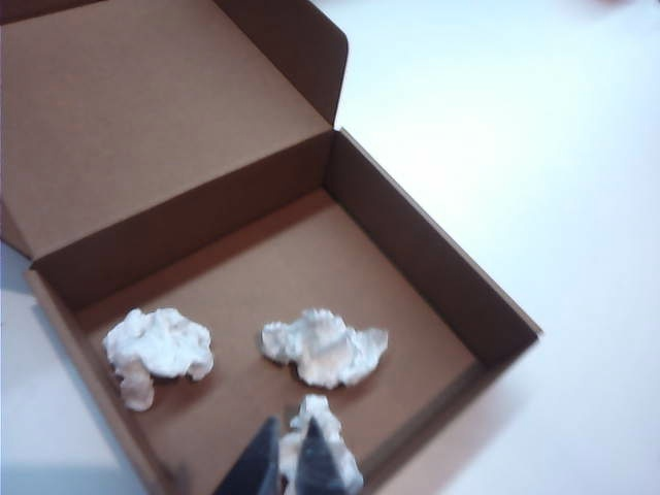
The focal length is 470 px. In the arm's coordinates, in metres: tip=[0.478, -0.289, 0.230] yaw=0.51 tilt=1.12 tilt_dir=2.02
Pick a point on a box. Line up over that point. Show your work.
Box: pixel (179, 172)
Going straight down, the gripper lands: below the picture
Error right in the picture ~ -0.073 m
Error up in the picture ~ 0.169 m
Picture right, in the arm's axes = (cos(yaw), sin(yaw)) = (cos(0.51), sin(0.51)) = (0.873, 0.488)
Picture up, in the arm's axes = (-sin(yaw), cos(yaw)) = (-0.488, 0.873)
Move = error right * picture right + error up * picture up = -0.073 * (0.873, 0.488) + 0.169 * (-0.488, 0.873) = (-0.146, 0.112) m
Target = tip + move = (0.478, -0.289) + (-0.146, 0.112) = (0.332, -0.177) m
Length of the move = sqrt((-0.146)**2 + 0.112**2) = 0.184 m
Lined up to begin with (within 0.02 m)? 0.184 >= 0.02, so no
